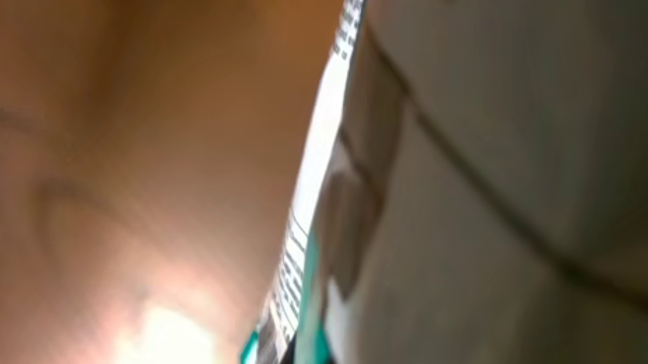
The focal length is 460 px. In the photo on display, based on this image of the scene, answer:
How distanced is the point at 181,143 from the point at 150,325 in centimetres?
13.9

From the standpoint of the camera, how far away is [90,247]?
352 millimetres

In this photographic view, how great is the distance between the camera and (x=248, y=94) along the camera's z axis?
0.365 meters

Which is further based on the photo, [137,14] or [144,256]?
[137,14]

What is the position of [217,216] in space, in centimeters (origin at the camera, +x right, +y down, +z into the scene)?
(-8.1, 2.6, 35.1)

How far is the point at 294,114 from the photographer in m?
0.361

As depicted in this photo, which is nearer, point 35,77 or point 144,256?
point 144,256

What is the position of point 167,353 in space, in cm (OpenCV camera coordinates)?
(-11.4, 12.5, 33.5)

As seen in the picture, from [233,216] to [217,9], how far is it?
17.4 cm

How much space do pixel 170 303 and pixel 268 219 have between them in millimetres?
94

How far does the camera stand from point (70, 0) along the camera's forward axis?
1.270ft

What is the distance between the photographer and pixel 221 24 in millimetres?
377

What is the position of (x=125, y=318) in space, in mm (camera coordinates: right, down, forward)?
(-147, 101, 341)

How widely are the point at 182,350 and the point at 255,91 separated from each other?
0.668 ft

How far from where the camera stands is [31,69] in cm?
37.9

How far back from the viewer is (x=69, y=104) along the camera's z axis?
0.372 metres

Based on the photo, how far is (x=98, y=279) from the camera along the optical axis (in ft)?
1.141

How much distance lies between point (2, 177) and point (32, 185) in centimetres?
2.7

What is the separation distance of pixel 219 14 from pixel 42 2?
0.498ft

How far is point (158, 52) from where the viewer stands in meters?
0.375
